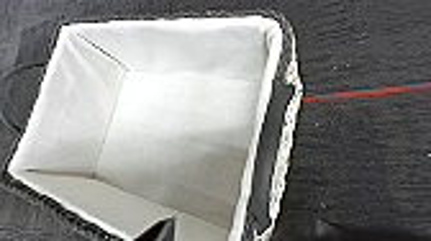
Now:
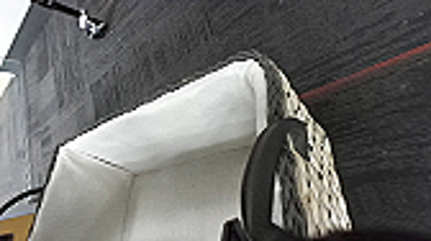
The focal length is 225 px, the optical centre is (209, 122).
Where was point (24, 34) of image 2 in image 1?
out of view
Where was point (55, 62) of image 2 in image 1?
out of view
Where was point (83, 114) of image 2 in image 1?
[2, 58]
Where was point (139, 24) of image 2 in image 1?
out of view
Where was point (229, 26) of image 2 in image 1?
hidden
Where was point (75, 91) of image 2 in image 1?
[3, 29]
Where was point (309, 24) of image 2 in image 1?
hidden
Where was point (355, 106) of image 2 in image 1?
hidden
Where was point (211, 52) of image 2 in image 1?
hidden
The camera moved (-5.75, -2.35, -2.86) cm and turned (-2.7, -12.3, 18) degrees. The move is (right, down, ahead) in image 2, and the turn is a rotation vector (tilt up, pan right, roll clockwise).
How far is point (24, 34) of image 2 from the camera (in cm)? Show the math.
Same point in image 1: out of view, so can't triangulate
Depth by eye: about 129.8 cm
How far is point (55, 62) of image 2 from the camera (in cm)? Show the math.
Same point in image 1: out of view, so can't triangulate
Depth by eye: about 117.5 cm
